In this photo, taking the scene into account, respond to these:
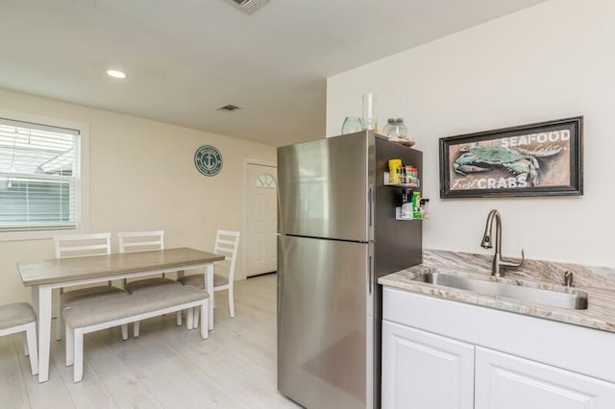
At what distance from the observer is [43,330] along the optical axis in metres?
2.08

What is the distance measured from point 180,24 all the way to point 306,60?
0.89 metres

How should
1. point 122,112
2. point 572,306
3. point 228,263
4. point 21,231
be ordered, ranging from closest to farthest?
point 572,306 < point 21,231 < point 122,112 < point 228,263

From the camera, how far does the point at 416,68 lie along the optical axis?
6.89ft

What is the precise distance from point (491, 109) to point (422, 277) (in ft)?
3.58

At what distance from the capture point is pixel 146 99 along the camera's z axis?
3.15 metres

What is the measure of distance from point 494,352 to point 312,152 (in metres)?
1.30

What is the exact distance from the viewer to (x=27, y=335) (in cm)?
212

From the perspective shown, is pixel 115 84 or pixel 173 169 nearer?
pixel 115 84

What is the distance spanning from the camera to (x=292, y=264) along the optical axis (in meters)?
1.86

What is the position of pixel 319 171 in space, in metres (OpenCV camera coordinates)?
(0.07, -0.19, 1.72)

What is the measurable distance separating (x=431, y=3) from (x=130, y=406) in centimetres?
294

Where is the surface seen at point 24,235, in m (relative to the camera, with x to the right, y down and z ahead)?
(-2.90, 0.32, 3.06)

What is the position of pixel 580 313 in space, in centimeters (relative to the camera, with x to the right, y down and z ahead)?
(100, 40, 110)

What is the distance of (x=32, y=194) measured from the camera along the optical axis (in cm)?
315

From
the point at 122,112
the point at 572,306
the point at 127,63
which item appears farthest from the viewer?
the point at 122,112

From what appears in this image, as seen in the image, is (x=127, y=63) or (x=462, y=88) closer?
(x=462, y=88)

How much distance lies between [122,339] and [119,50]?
2.46 meters

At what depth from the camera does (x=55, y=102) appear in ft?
10.5

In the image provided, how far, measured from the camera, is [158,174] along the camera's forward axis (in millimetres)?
4020

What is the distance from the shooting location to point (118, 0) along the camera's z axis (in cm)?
162

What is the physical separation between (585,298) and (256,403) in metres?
1.87

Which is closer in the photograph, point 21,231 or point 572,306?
point 572,306
